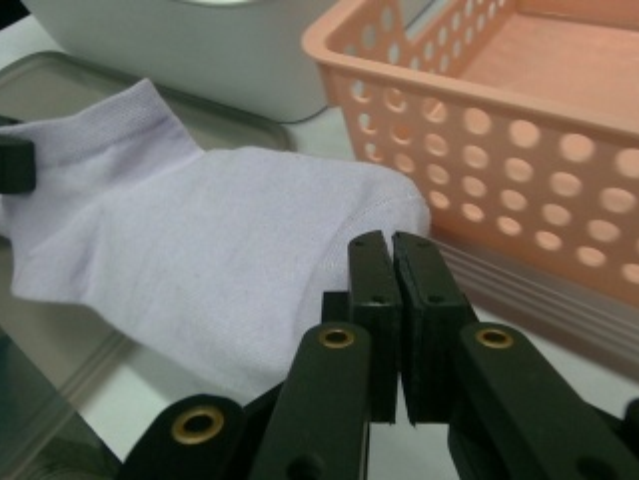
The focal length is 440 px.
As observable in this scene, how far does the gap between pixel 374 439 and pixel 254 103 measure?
0.638 ft

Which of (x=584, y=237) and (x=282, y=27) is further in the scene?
(x=282, y=27)

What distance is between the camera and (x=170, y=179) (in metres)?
0.182

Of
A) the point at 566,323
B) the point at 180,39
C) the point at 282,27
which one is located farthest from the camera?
the point at 180,39

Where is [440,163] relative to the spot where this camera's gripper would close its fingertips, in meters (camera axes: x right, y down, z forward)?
(0.028, -0.035, 0.047)

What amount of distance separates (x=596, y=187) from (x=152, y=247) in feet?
0.492

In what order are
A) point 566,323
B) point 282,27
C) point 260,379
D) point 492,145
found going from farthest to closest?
point 282,27, point 566,323, point 492,145, point 260,379

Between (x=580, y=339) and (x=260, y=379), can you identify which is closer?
(x=260, y=379)

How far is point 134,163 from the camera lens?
18.4cm

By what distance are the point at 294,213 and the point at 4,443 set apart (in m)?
0.152

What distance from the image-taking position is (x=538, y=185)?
136 millimetres

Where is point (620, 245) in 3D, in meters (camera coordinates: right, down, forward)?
(0.097, 0.002, 0.133)

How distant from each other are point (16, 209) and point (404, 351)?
6.95 inches

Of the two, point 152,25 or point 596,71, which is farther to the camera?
point 152,25

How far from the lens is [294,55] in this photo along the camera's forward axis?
0.747 ft

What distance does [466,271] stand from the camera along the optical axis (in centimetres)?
18.0

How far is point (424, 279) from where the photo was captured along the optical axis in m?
0.082

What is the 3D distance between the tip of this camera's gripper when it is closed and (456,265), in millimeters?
83

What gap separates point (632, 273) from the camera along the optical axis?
5.48 inches

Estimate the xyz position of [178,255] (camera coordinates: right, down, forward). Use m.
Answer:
(-0.047, 0.005, 0.151)

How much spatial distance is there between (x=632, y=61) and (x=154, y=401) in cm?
29.8

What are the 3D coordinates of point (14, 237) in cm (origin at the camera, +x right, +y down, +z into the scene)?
(-12.5, -0.1, 18.7)

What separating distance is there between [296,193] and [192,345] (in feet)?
0.190

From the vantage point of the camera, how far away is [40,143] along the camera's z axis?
17.6cm

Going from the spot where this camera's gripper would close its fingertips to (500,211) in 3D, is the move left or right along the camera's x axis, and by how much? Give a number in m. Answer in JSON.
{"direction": "right", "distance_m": 0.051}

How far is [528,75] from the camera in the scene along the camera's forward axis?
9.57 inches

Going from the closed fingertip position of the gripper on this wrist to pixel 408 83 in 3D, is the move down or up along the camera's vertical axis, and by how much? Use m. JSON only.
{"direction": "up", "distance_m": 0.056}
